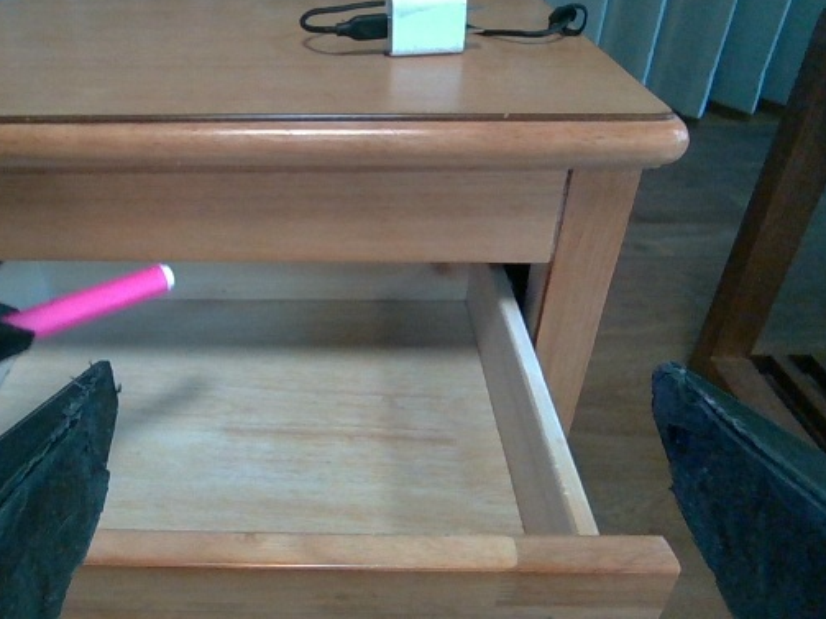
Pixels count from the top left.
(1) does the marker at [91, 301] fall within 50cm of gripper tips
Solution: Yes.
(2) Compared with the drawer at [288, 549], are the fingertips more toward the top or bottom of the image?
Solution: The fingertips are nearer the top of the image than the drawer at [288, 549].
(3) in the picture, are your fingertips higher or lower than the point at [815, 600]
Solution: In the picture, the fingertips appear higher than the point at [815, 600].
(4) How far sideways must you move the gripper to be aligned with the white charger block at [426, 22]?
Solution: Looks like 2.2in to the right.
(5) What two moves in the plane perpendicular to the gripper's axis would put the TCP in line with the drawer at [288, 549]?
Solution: Move the gripper 0.8in to the left and 5.6in down.
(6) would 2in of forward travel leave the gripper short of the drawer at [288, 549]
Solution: Yes.
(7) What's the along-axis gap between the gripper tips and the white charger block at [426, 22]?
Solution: Roughly 13.0in ahead of the tips.
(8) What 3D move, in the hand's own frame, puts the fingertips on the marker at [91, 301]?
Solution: Using the gripper's own axes, the move from the fingertips to the marker at [91, 301] is 4.7in to the left, 4.7in down and 7.2in forward.
